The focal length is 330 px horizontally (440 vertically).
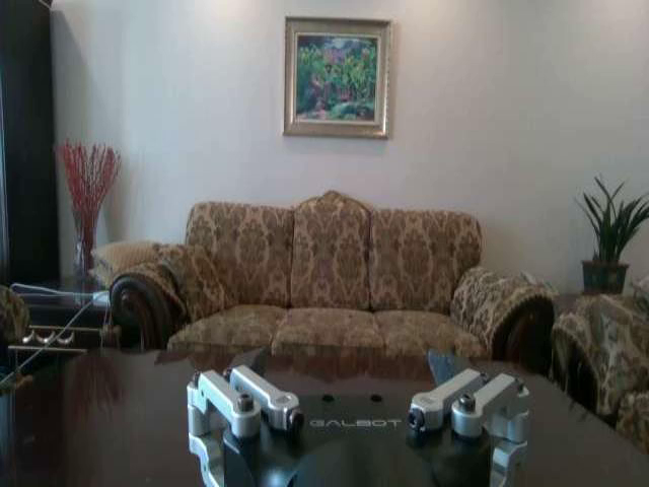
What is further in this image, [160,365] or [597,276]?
[597,276]

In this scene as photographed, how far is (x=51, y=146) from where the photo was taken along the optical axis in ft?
8.270

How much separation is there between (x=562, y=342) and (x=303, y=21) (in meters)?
2.244

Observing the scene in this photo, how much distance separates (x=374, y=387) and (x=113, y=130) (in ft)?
8.457

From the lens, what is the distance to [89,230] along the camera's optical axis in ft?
7.989

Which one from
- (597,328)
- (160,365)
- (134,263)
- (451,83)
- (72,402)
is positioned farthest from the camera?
(451,83)

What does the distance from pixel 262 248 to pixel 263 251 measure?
17 millimetres

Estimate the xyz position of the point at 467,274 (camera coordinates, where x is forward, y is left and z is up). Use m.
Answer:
(2.134, -0.907, -0.123)

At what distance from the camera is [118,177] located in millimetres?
2577

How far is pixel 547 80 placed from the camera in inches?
97.46

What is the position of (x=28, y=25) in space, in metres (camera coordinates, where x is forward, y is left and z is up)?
(2.352, 2.133, 1.193)

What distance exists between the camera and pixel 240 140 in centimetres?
254.6

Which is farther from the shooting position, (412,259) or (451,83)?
(451,83)

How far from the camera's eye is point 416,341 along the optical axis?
1656 mm

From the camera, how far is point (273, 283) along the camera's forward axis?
222.5 cm

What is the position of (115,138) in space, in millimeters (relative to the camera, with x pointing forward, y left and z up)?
(2567, 1664, 648)

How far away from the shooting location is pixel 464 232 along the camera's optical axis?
7.269 ft

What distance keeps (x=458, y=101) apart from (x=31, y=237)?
324.1 cm

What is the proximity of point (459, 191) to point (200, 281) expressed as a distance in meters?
1.909

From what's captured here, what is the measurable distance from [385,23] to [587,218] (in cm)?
189.7

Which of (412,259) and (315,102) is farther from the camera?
(315,102)

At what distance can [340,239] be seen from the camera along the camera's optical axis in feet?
7.408

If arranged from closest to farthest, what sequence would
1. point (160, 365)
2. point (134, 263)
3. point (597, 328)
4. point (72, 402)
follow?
point (72, 402), point (160, 365), point (597, 328), point (134, 263)
